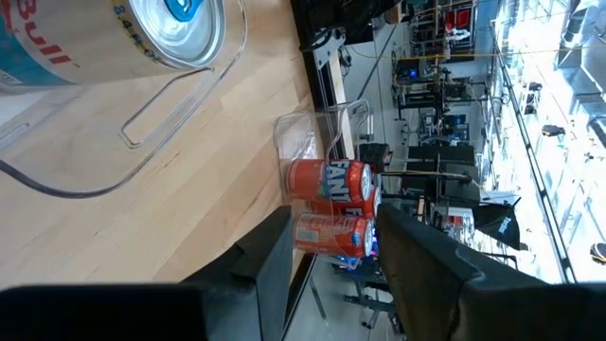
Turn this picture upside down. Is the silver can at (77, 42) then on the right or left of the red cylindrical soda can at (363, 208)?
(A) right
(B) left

A

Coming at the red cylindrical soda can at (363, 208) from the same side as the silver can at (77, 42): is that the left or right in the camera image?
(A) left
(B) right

A

